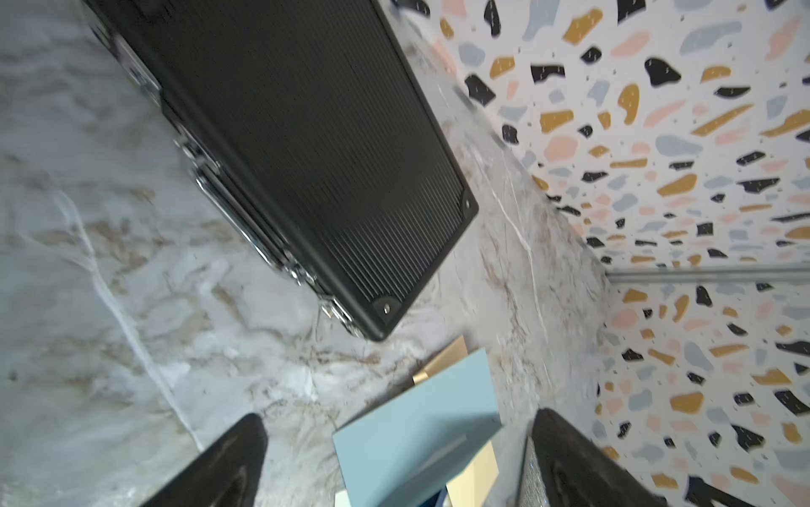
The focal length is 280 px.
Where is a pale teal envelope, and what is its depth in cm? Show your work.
Location: (411, 444)
Edge pixels: (346, 486), (496, 399)
Apparent size = sqrt((496 - 346)^2 + (486 - 399)^2) = 173 px
Actual size ≈ 22.2 cm
Distance from the camera = focal length * actual size / apparent size = 280 * 22.2 / 173 = 35.9 cm
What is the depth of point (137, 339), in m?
0.201
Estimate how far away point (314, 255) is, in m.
0.217
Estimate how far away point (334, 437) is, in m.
0.288
